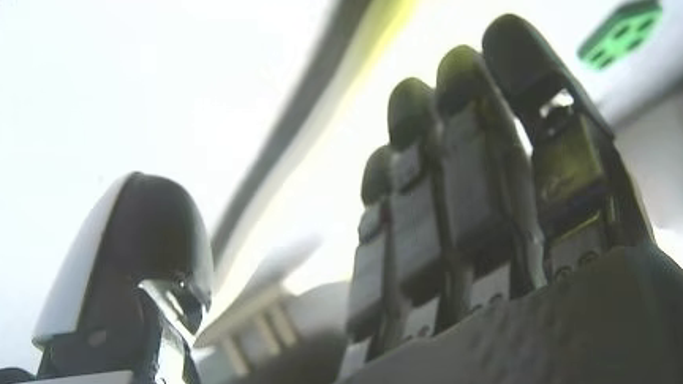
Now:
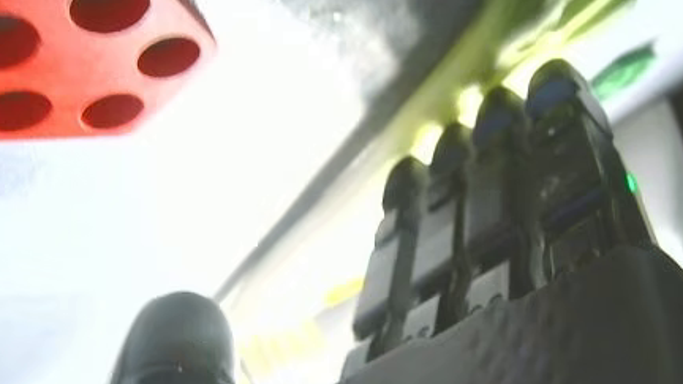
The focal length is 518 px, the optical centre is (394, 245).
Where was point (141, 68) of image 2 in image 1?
out of view
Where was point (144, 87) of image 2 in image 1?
out of view
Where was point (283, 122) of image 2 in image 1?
[233, 2]
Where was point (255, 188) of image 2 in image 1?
[216, 99]
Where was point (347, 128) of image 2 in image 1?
[311, 32]
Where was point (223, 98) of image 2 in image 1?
out of view
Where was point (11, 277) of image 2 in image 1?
out of view
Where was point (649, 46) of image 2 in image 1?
out of view
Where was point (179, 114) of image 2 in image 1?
out of view
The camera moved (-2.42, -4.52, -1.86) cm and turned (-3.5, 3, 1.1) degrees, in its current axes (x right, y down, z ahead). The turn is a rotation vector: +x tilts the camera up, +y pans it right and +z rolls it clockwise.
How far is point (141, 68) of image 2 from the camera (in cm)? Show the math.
In image 1: out of view, so can't triangulate
Depth: about 11.2 cm
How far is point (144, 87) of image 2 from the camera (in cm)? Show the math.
In image 1: out of view, so can't triangulate
Depth: about 11.6 cm
